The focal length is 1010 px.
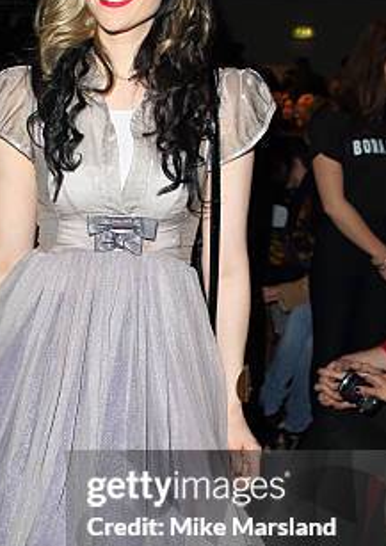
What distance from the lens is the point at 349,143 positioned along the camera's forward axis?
347 cm

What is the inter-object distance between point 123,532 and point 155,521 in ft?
0.22

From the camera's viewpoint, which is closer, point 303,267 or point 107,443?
point 107,443

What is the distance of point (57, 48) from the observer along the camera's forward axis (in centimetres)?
190

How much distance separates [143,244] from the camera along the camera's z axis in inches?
72.8

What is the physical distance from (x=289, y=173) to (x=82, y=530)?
10.3ft

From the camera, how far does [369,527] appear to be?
244 centimetres

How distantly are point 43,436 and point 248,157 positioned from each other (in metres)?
0.63

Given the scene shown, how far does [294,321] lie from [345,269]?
397mm

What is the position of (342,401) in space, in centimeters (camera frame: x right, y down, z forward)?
(36, 31, 248)

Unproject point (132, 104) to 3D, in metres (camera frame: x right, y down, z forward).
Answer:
(-0.11, -0.31, 1.88)

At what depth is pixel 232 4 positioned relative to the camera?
62.2 ft

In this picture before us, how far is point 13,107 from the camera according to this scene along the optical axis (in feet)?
6.09

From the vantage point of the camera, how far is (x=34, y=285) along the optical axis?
1.82 meters

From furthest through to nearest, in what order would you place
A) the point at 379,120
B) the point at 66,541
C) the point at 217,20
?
1. the point at 379,120
2. the point at 217,20
3. the point at 66,541

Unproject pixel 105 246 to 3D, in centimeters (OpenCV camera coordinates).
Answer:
(-16, -5, 183)

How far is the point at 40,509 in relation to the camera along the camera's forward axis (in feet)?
5.49

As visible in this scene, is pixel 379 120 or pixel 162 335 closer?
pixel 162 335

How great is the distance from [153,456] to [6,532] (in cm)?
28

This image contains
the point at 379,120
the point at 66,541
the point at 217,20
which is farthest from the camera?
the point at 379,120

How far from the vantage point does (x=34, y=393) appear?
1.75 m

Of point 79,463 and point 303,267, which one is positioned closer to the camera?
point 79,463

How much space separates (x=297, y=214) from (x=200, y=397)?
7.12ft
